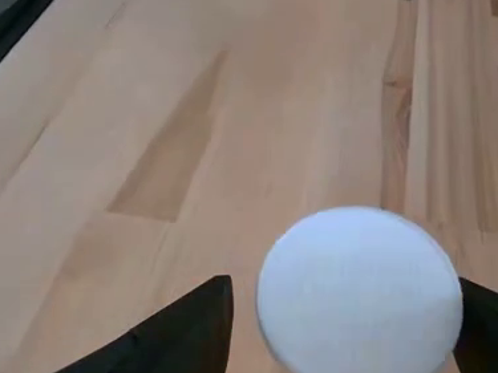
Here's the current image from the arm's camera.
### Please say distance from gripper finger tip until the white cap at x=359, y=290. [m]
0.014 m

